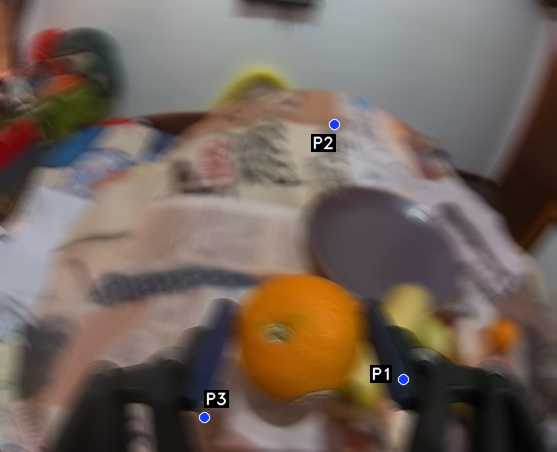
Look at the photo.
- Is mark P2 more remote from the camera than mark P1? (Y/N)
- Y.
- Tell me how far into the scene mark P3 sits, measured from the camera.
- About 130mm.
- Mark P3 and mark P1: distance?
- About 139mm.
